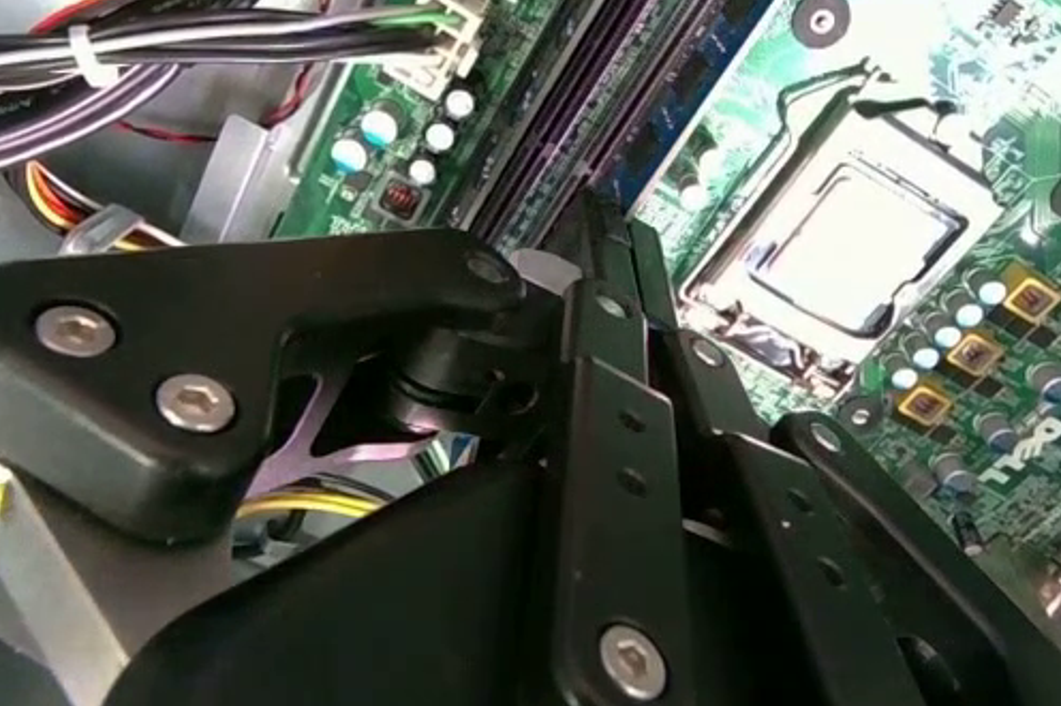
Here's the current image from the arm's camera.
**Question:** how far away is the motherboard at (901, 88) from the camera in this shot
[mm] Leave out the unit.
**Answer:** 181

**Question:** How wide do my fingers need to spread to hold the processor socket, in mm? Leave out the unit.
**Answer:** 65

